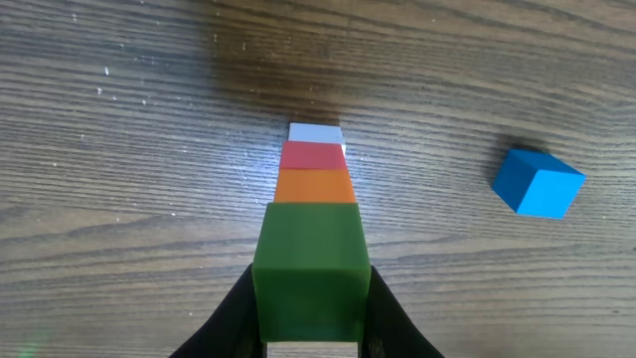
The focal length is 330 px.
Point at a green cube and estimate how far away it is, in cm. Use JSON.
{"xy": [312, 267], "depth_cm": 7.7}
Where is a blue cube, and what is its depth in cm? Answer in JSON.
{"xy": [538, 184], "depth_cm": 15.8}
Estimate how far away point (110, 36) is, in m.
0.145
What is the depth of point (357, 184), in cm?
18.4
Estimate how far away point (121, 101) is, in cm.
15.8
